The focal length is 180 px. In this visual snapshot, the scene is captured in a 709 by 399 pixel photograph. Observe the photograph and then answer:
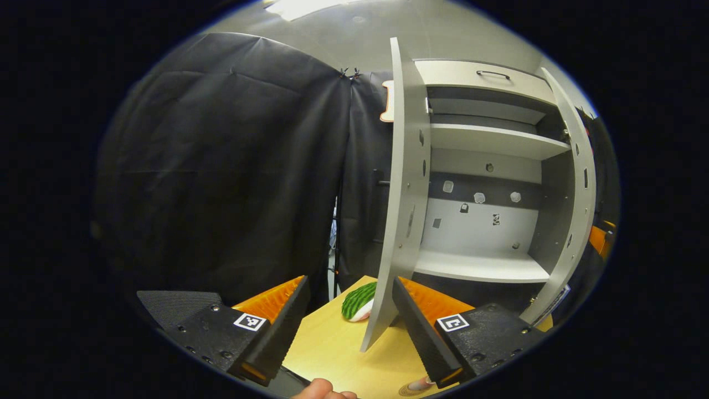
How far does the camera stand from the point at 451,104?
47.7cm

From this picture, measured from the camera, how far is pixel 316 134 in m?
0.672

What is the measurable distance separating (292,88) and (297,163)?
355 millimetres

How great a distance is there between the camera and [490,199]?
1.757 ft

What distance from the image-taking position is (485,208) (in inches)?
21.56

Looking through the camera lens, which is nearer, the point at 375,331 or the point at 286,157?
the point at 375,331

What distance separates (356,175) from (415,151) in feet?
2.029

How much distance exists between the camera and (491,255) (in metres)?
0.469

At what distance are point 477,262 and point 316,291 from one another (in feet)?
2.620

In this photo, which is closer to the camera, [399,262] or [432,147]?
[399,262]

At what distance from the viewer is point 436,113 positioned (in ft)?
1.983

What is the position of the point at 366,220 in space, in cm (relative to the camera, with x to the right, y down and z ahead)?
(6.4, 10.6, 88.8)

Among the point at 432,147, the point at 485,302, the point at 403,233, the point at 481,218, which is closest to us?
the point at 403,233

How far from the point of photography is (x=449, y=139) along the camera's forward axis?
48.6cm

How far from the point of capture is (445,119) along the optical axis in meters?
0.596

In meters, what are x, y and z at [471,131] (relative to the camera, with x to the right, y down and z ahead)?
(0.316, -0.216, 0.365)

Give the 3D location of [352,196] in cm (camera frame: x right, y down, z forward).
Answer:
(-0.9, -3.3, 86.7)

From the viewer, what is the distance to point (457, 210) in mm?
613

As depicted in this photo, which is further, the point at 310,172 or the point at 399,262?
the point at 310,172

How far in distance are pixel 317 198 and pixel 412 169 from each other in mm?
549

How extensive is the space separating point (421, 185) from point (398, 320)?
0.545 meters

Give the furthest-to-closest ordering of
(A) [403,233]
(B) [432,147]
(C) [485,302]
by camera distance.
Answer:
(B) [432,147]
(C) [485,302]
(A) [403,233]

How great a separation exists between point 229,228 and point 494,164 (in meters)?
0.951
